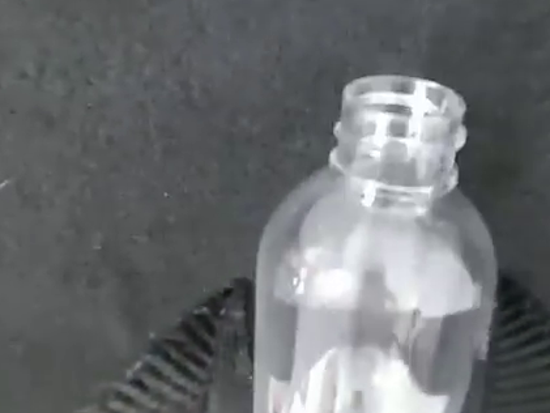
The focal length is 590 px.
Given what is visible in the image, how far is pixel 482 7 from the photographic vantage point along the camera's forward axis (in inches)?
3.74

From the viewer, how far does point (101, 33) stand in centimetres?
11.3

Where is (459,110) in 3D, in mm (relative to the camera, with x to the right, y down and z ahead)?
(32, -17, 103)

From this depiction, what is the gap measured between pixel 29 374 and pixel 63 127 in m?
0.08

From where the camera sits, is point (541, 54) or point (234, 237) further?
point (234, 237)

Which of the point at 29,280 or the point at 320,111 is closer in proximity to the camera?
the point at 320,111

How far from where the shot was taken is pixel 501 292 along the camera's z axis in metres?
0.11

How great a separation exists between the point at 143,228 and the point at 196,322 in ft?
0.11

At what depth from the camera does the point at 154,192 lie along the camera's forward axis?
0.13 metres

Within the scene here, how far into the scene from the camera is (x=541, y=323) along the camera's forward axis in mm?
104

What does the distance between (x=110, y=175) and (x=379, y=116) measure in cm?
6.0

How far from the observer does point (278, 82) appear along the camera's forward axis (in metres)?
0.11

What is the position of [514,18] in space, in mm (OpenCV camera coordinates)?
(39, -31, 95)

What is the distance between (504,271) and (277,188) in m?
0.05

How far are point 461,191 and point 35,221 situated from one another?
95 mm

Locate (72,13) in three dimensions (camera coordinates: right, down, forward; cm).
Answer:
(-3.7, -3.5, 11.2)

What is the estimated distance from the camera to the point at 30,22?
0.12m

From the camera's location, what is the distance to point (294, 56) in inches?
4.18

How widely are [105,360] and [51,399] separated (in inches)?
1.06

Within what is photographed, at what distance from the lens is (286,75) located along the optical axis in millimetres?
108

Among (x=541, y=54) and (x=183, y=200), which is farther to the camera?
(x=183, y=200)
